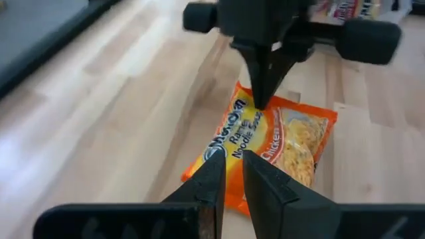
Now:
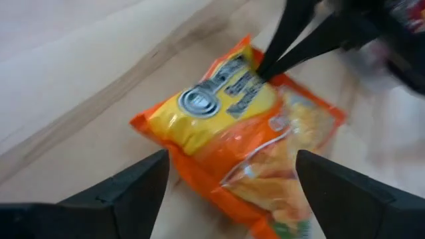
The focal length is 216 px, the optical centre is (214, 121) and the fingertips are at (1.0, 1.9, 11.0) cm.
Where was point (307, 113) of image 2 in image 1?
[301, 126]
